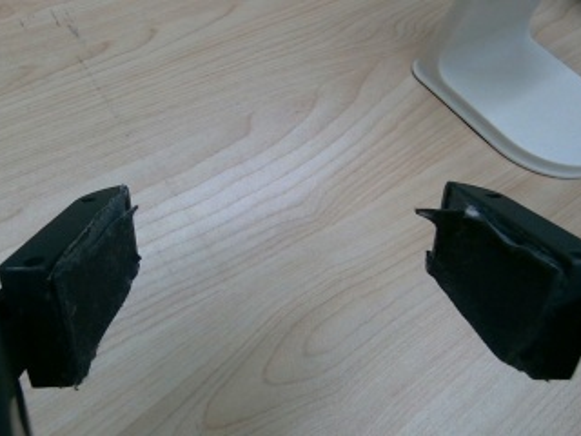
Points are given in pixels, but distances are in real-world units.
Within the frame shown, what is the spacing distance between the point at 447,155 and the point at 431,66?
67 millimetres

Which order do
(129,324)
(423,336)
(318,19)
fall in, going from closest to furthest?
(129,324) → (423,336) → (318,19)

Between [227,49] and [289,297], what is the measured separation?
0.17 meters

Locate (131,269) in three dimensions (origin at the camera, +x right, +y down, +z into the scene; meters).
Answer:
(-0.043, 0.014, 0.102)

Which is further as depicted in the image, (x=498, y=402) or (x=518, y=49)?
(x=518, y=49)

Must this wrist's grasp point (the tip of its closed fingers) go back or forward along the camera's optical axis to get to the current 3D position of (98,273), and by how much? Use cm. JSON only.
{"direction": "back", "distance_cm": 2.6}

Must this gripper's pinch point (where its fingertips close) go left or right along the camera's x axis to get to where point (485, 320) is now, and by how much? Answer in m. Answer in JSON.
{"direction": "right", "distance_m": 0.046}

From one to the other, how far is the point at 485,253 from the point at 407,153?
6.56 inches

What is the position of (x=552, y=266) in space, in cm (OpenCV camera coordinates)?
(4.6, 0.9, 7.3)

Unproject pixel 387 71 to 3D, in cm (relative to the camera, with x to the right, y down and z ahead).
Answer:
(6.7, -10.2, 28.0)

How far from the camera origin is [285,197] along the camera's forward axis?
21.4cm

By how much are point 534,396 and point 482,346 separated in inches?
1.15

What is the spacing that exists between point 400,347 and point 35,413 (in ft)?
0.51

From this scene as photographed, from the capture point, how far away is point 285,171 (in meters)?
0.22

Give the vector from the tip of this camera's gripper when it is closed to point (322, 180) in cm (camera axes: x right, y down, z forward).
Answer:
(2.1, -1.6, 11.6)

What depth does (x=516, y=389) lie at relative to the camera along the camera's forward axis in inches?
7.31

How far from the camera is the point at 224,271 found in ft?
0.61

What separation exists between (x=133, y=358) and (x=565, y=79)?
33.0 cm

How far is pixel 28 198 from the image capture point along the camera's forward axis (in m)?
0.18

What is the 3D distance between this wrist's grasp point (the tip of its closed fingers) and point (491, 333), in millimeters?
59

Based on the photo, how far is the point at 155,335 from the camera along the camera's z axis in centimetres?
16.6

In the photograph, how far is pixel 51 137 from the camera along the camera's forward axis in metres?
0.20

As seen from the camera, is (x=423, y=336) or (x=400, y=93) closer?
(x=423, y=336)

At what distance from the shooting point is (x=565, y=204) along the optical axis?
248 mm

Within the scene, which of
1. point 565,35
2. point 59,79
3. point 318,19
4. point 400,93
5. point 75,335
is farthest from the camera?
point 565,35

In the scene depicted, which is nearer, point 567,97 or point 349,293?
point 349,293

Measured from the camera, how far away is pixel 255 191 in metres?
0.21
